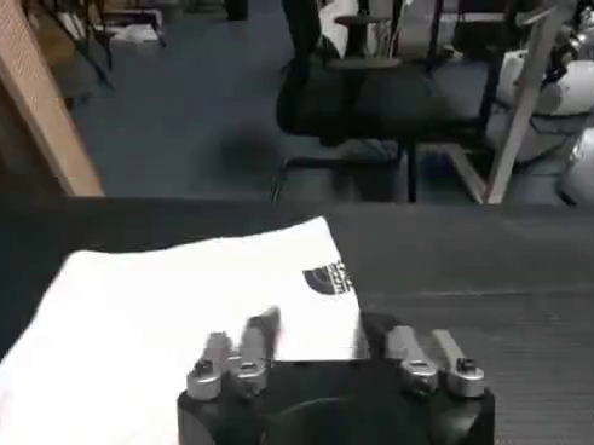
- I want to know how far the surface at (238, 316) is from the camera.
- 8.7 in.
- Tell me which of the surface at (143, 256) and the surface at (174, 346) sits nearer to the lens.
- The surface at (174, 346).
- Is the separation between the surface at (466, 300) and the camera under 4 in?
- Nope.
